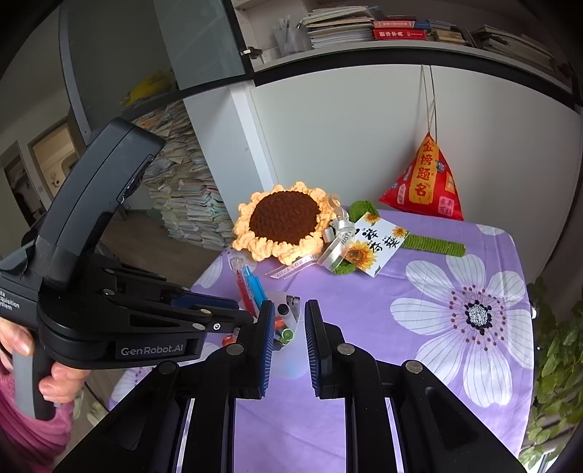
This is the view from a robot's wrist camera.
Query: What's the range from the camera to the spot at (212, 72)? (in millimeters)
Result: I'd estimate 457 millimeters.
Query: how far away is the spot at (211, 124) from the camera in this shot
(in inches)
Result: About 25.4 inches.
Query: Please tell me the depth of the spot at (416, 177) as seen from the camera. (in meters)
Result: The depth is 0.428 meters.
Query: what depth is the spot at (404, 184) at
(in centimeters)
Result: Looks like 45.7 centimeters.
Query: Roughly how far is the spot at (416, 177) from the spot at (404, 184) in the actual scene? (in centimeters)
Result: Around 3.6 centimeters.
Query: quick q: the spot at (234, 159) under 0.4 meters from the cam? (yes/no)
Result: No.
